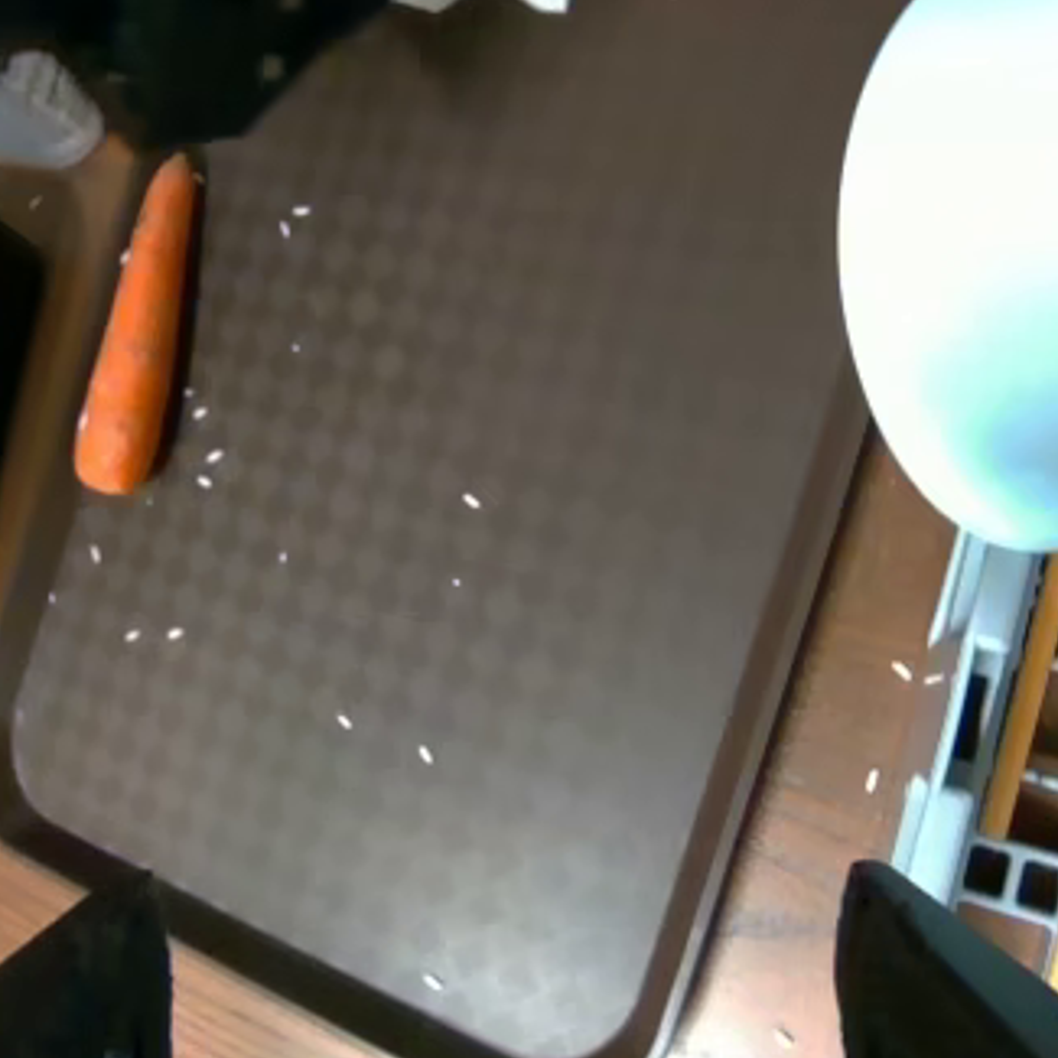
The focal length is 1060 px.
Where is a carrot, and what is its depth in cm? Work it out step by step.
Location: (138, 356)
Opposite edges: (104, 489), (189, 168)
Span in pixels = sqrt((189 - 104)^2 + (489 - 168)^2) = 332 px
True span ≈ 13.1 cm
Depth = focal length * true span / span in pixels = 1060 * 13.1 / 332 = 41.8 cm
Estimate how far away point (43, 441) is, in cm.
43.9
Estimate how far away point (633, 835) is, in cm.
33.3
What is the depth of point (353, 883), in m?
0.364
